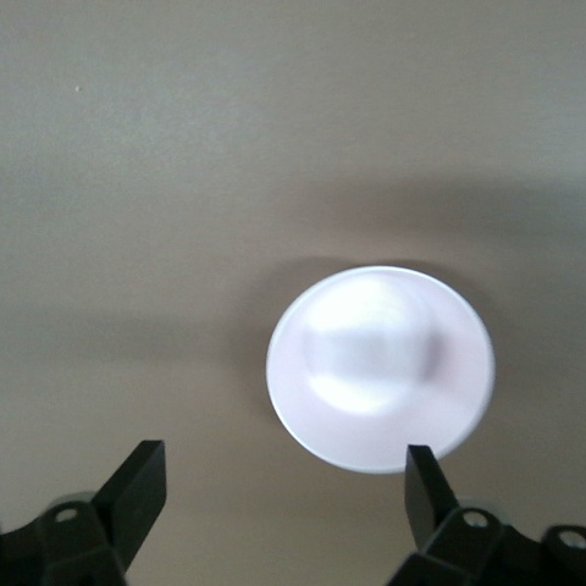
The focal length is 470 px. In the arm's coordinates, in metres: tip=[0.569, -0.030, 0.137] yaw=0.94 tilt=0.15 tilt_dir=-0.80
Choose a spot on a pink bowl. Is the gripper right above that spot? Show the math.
Pink bowl: at (381, 366)
Spot straight below the gripper: (303, 354)
Offset right in the image ~ 0.048 m
Offset up in the image ~ -0.010 m
Image right, in the arm's axes = (cos(yaw), sin(yaw)) = (cos(0.94), sin(0.94)) = (0.590, 0.808)
Image up, in the arm's axes = (-sin(yaw), cos(yaw)) = (-0.808, 0.590)
Move = offset right * image right + offset up * image up = 0.048 * (0.590, 0.808) + (-0.010) * (-0.808, 0.590) = (0.036, 0.033) m
Goal = tip + move = (0.569, -0.030) + (0.036, 0.033) = (0.605, 0.003) m
Length of the move = sqrt(0.036**2 + 0.033**2) = 0.049 m
Lined up (within 0.02 m)? 0.049 >= 0.02, so no
